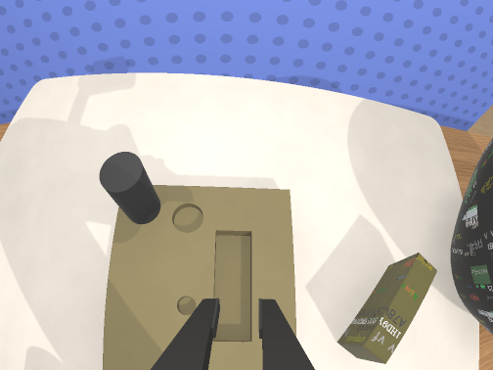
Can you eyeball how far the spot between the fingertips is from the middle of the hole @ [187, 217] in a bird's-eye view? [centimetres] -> 7.8
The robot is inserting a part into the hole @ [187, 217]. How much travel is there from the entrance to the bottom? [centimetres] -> 0.8
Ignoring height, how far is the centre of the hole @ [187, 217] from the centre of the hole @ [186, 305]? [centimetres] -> 6.7
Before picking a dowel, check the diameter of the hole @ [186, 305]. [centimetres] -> 1.4
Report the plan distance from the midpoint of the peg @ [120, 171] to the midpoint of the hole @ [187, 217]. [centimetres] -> 3.8
